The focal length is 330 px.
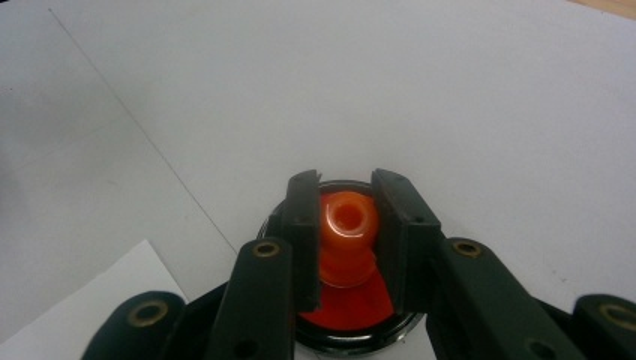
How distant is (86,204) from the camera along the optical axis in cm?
16.0

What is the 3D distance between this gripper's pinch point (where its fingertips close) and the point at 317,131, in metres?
0.076

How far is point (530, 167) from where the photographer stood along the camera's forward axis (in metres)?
0.156

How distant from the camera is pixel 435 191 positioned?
0.496 feet

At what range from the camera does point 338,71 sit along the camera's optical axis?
21.1 cm

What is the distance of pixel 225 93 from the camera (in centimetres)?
20.5

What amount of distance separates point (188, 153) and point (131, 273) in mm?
67

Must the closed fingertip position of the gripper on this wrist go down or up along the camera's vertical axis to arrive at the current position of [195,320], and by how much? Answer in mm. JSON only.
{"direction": "down", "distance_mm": 20}

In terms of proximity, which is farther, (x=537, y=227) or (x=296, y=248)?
(x=537, y=227)

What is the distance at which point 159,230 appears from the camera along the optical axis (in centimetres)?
14.8

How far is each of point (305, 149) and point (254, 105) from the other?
0.159ft

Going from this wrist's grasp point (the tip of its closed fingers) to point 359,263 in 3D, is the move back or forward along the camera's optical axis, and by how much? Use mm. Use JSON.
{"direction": "back", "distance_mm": 18}

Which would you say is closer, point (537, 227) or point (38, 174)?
point (537, 227)

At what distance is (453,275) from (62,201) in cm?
18.3

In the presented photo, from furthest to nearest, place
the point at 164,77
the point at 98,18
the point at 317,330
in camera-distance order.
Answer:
the point at 98,18
the point at 164,77
the point at 317,330

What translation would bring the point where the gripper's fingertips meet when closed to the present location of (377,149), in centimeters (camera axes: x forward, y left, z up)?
(5.7, -2.2, 2.2)

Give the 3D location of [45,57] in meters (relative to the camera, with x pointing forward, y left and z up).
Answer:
(0.242, 0.203, 0.091)

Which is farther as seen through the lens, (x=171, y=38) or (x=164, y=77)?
(x=171, y=38)

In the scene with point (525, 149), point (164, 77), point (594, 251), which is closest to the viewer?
point (594, 251)

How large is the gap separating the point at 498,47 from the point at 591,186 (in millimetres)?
115

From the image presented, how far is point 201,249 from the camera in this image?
0.141m

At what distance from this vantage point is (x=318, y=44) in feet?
0.758

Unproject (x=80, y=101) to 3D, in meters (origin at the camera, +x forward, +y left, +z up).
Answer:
(0.210, 0.154, 0.051)

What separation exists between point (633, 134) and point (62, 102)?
0.329 m

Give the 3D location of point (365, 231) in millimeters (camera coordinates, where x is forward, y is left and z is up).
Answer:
(92, -13, -15)

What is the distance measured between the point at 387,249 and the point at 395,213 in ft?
0.035

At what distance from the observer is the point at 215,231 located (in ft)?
0.480
